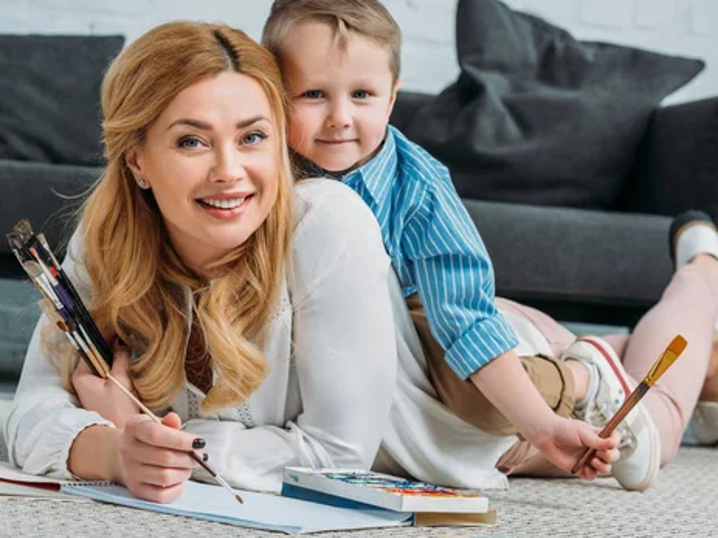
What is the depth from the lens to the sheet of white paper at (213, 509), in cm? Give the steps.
Edges: (63, 484), (370, 529)
Actual size across the line of sight ≈ 28.0 cm
Size in pixels = √((370 − 63)² + (529 − 484)²) = 310 px
Focal length ≈ 1300 px
Depth = focal length × actual size ÷ size in pixels = 1300 × 28.0 ÷ 310 = 117.4 cm
